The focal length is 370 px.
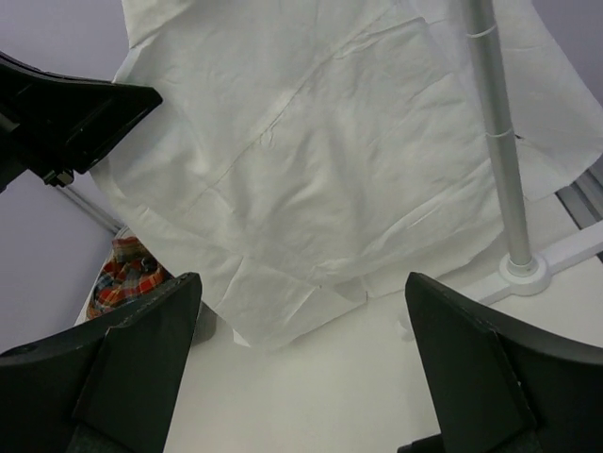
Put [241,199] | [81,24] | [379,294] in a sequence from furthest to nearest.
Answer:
1. [81,24]
2. [379,294]
3. [241,199]

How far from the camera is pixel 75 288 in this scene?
1026 millimetres

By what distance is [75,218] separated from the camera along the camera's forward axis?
1090 mm

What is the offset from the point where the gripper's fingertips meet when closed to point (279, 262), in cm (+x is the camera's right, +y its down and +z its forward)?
(-2.8, 1.8, 28.3)

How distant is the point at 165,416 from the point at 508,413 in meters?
0.10

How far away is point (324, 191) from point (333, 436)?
32.9 cm

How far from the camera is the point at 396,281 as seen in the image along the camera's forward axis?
555mm

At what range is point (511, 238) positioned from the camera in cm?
44.0

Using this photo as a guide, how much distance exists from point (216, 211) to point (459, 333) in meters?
0.30

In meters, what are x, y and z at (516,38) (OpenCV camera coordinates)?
(0.217, -0.197, 0.373)

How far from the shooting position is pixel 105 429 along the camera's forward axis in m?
0.08

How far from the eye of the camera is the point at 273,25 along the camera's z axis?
29.6cm

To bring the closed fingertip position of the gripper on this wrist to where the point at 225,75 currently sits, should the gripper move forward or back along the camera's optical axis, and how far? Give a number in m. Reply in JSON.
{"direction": "forward", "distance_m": 0.154}

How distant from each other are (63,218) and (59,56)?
0.46 metres

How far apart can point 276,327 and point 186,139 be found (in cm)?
29.0

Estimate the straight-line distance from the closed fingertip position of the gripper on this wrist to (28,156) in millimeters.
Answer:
219

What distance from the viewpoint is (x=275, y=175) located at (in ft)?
1.17

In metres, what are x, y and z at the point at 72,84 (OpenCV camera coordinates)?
(-0.164, -0.103, 0.257)

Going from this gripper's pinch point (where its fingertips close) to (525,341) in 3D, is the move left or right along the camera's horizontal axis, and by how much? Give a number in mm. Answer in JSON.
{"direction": "right", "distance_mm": 49}

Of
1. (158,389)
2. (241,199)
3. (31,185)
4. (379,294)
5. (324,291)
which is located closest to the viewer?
(158,389)

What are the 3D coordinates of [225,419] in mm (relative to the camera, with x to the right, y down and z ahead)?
(-125, 295, 574)

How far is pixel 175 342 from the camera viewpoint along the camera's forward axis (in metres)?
0.12

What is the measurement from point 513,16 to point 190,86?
322 millimetres

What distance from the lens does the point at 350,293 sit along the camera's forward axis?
54.2 centimetres

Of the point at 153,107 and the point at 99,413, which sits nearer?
the point at 99,413

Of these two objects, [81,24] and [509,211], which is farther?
[81,24]
